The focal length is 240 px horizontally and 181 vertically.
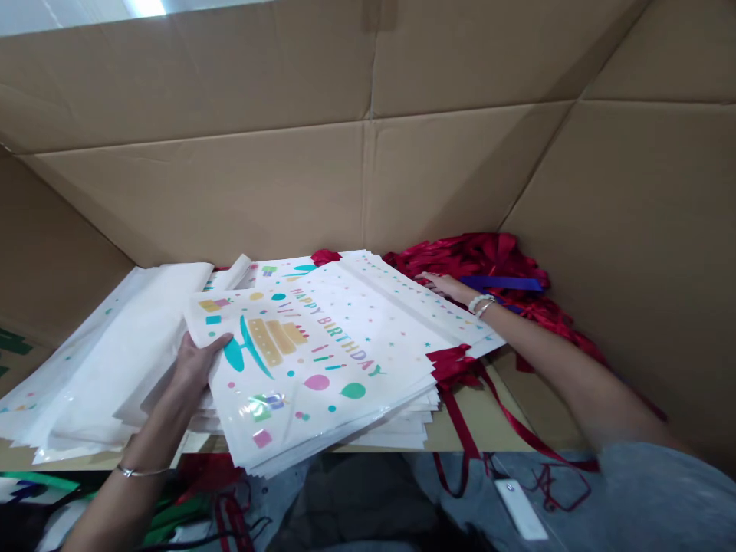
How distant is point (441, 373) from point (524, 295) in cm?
34.0

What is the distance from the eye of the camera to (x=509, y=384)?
0.47 metres

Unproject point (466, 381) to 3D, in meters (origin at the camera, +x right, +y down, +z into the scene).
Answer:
(0.157, 0.232, 0.433)

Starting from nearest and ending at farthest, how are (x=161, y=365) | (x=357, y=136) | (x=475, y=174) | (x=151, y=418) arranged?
1. (x=151, y=418)
2. (x=161, y=365)
3. (x=357, y=136)
4. (x=475, y=174)

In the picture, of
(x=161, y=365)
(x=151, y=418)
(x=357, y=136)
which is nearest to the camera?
(x=151, y=418)

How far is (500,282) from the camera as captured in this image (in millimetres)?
600

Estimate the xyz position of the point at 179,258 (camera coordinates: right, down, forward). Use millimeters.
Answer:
(-574, -73, 640)

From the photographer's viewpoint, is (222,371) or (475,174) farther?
(475,174)

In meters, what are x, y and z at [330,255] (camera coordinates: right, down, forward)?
(-0.106, -0.077, 0.670)

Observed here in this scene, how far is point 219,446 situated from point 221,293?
36.5 centimetres

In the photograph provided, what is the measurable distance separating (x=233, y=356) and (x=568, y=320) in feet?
2.11

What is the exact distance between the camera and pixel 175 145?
42.8cm

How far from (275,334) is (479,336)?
37.2 cm

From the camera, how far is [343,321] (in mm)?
499

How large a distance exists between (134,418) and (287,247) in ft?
1.83

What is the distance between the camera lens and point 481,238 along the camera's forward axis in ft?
2.28

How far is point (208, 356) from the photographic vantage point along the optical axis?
345 millimetres

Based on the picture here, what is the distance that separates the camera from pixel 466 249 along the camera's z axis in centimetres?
69.3

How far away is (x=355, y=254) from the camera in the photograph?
2.288ft

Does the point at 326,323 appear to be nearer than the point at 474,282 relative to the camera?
Yes

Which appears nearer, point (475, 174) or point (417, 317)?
point (417, 317)

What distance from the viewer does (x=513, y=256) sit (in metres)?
0.65

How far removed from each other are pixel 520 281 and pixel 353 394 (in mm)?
470
